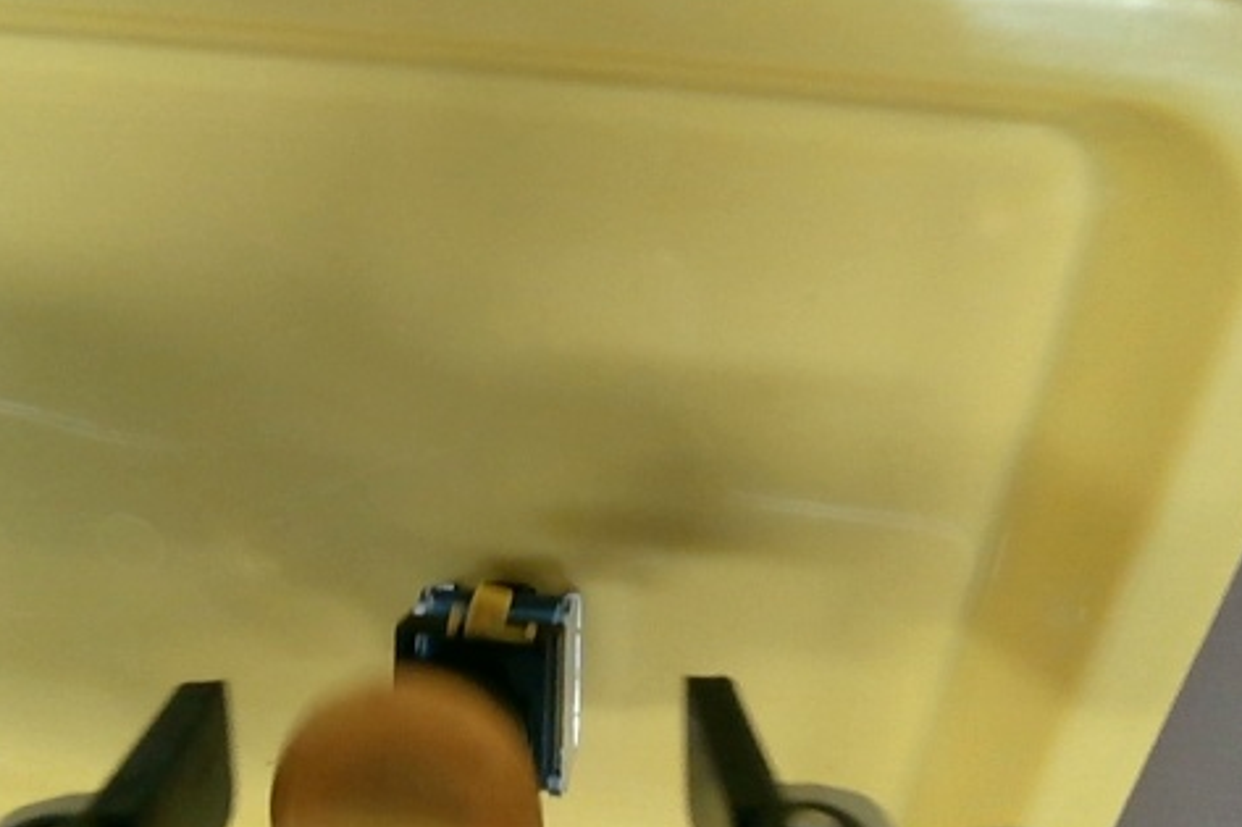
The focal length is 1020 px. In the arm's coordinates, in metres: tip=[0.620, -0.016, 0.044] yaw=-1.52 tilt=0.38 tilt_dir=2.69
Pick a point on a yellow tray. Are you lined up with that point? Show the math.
Yellow tray: pixel (1148, 371)
Where the gripper would land: (463, 697)
Gap right in the image ≈ 0.100 m
Gap up in the image ≈ 0.057 m
Image right, in the arm's axes = (cos(yaw), sin(yaw)) = (cos(-1.52), sin(-1.52)) = (0.051, -0.999)
Image up, in the arm's axes = (-sin(yaw), cos(yaw)) = (0.999, 0.051)
Move = gap right × image right + gap up × image up = 0.100 × (0.051, -0.999) + 0.057 × (0.999, 0.051) = (0.062, -0.097) m
New position = tip + move = (0.620, -0.016) + (0.062, -0.097) = (0.682, -0.113) m
Length of the move = √(0.062² + (-0.097)²) = 0.115 m
Lined up (within 0.02 m)? 0.115 ≥ 0.02, so no
